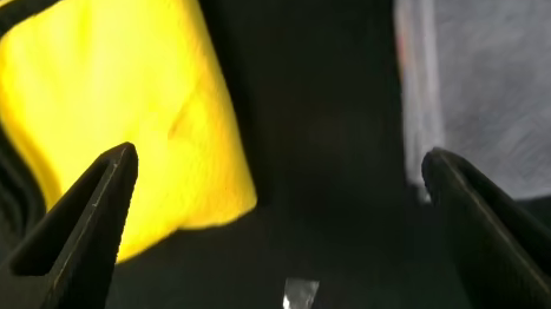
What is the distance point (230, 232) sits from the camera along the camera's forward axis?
0.23 m

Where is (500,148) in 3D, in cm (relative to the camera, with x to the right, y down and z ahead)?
(12.1, -0.3, 21.4)

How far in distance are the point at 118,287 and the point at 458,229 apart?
217 millimetres

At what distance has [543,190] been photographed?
0.22 meters

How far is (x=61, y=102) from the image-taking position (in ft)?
0.58

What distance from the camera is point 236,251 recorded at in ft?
0.77

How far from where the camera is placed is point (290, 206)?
22.8 cm

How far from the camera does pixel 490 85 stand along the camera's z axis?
209 mm

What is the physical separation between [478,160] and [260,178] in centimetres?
12.0

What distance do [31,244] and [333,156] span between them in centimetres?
17.0

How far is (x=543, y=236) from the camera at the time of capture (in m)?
0.09

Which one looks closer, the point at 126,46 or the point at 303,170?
the point at 126,46

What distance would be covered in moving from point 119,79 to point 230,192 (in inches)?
3.05

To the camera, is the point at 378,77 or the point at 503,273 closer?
the point at 503,273

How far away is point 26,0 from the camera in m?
0.17

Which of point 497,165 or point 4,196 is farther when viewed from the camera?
point 497,165

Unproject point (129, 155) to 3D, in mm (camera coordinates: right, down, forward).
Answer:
(-44, 0, 111)

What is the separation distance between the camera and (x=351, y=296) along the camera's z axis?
0.24 m

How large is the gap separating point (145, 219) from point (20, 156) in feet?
0.23

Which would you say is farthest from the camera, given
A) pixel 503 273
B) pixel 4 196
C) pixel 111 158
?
pixel 4 196

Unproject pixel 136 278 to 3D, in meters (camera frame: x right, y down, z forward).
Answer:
(-0.092, 0.082, 0.241)

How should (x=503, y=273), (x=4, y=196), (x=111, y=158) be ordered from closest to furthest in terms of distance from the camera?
(x=503, y=273)
(x=111, y=158)
(x=4, y=196)

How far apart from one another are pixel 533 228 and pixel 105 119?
172 millimetres
